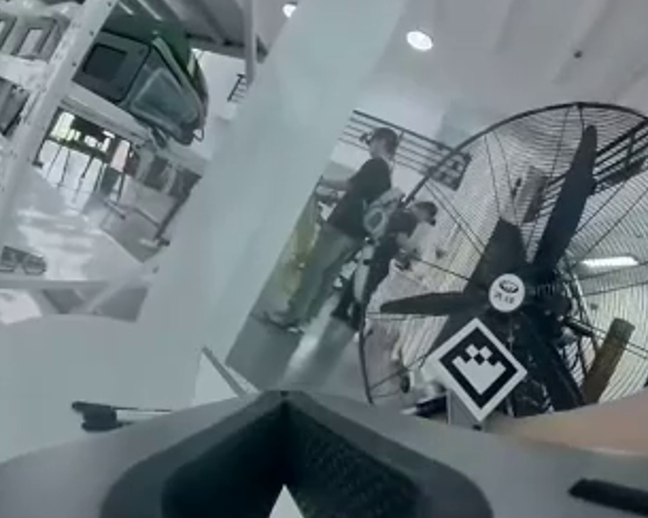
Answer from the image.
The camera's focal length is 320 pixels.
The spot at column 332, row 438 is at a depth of 3 inches.
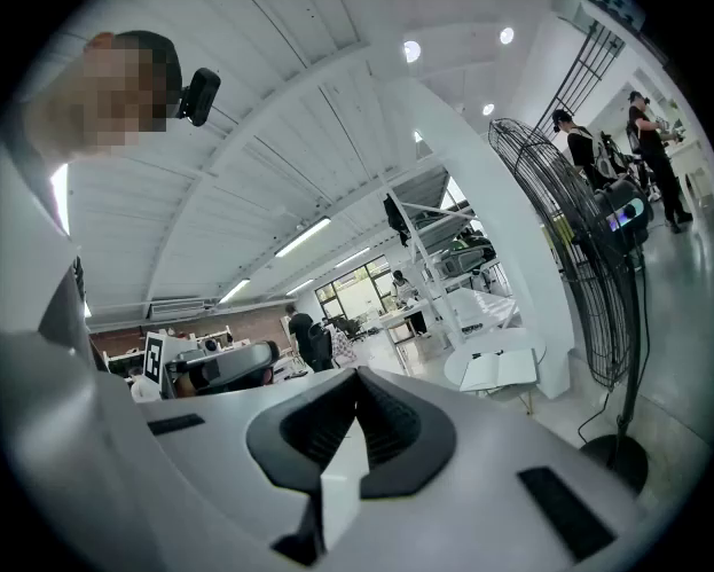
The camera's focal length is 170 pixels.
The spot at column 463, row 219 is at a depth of 53 inches.
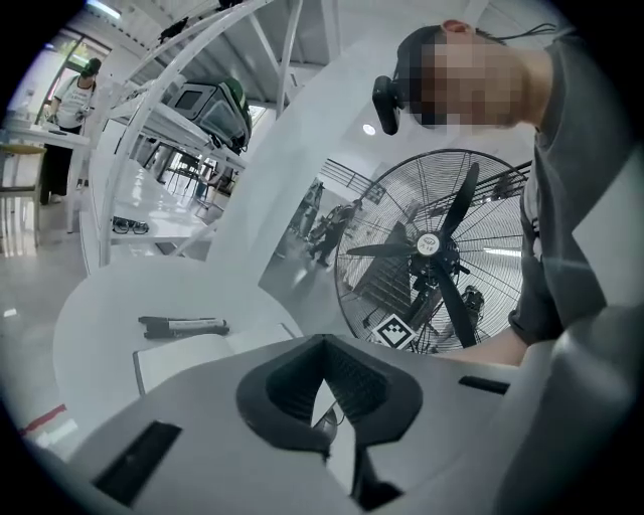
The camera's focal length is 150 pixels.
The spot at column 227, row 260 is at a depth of 24 inches.
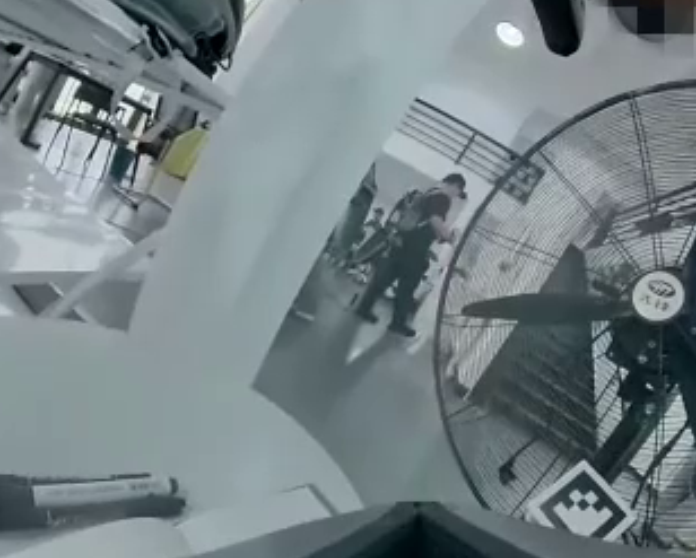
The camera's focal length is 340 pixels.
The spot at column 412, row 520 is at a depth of 3 inches.
